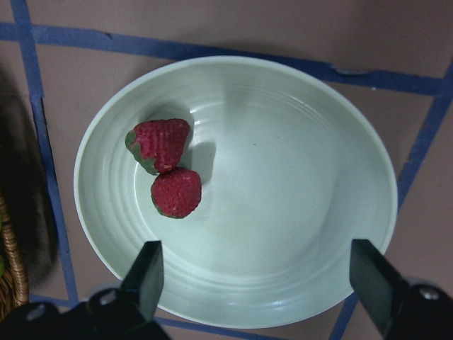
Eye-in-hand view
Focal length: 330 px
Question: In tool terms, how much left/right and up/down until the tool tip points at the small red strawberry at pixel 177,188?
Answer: left 1.8 inches, up 0.7 inches

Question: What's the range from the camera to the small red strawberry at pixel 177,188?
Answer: roughly 7.8 inches

